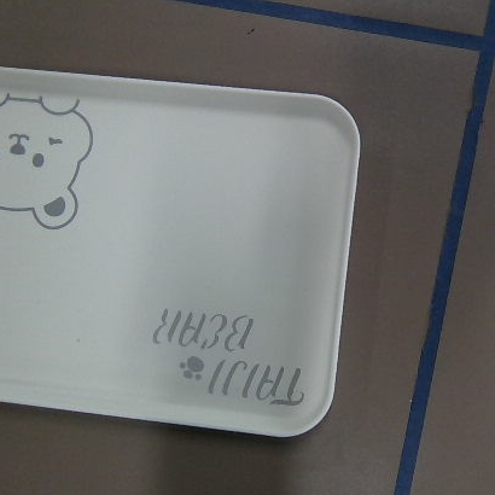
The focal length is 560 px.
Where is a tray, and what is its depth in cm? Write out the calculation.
Pixel: (143, 236)
Endpoints: (120, 416), (149, 81)
Size in pixels = sqrt((149 - 120)^2 + (416 - 81)^2) = 336 px
Physical size ≈ 22.5 cm
Distance = focal length * physical size / size in pixels = 560 * 22.5 / 336 = 37.5 cm
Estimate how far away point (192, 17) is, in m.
0.38
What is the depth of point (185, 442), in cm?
37.1
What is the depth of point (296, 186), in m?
0.37
